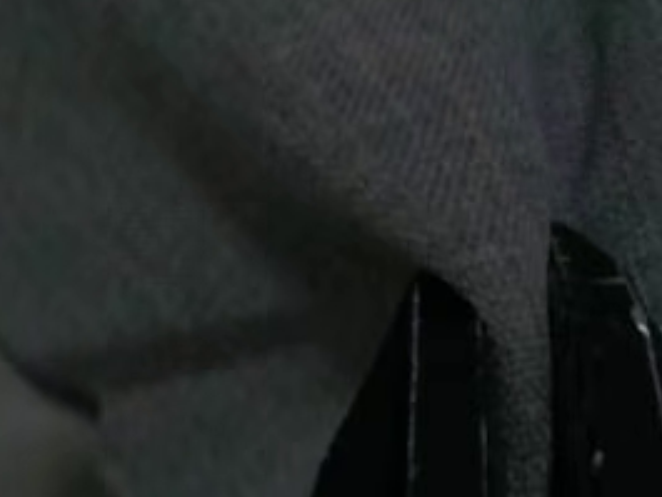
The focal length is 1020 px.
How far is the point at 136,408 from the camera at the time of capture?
0.463 ft

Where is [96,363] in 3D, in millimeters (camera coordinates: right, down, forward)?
(-31, 15, 142)

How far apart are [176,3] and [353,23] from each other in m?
0.021

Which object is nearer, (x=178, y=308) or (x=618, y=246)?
(x=618, y=246)

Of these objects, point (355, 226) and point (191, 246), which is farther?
point (191, 246)

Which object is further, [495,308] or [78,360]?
[78,360]

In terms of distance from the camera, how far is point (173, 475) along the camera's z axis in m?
0.136

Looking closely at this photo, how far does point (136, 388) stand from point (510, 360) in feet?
0.231

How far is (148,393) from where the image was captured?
0.458ft

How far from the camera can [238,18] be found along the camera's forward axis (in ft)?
0.332

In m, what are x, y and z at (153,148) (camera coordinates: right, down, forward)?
(-0.020, -0.012, 0.119)

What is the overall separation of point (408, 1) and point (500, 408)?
4.1cm

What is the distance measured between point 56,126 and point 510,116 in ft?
0.204

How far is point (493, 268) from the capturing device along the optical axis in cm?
8.6

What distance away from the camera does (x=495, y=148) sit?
0.297 ft

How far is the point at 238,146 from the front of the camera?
104mm

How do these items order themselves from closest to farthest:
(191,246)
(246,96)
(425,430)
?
1. (425,430)
2. (246,96)
3. (191,246)

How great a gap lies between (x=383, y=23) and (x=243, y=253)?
0.109 ft

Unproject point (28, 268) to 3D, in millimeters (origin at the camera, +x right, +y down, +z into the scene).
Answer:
(-40, 2, 142)

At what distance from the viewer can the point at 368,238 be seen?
9.3 centimetres

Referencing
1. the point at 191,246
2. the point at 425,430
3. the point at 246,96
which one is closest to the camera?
the point at 425,430

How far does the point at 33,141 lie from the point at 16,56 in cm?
1.1

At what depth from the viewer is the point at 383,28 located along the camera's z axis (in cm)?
9.7
